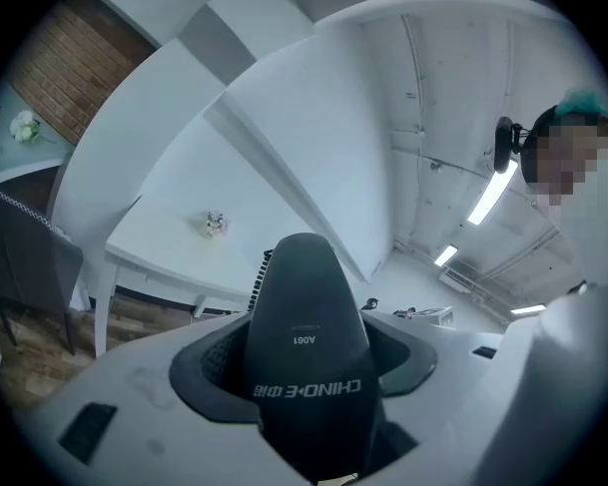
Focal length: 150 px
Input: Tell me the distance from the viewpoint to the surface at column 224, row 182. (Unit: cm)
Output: approx. 87.5 cm
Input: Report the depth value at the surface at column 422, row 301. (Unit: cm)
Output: approx. 372.9 cm
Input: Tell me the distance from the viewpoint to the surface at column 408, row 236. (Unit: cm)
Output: approx. 366.2 cm
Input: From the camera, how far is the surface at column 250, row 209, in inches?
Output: approx. 43.2 in
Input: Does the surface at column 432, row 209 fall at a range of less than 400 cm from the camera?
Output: yes
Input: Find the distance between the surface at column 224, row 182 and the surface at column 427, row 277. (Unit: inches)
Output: approx. 221.3 in
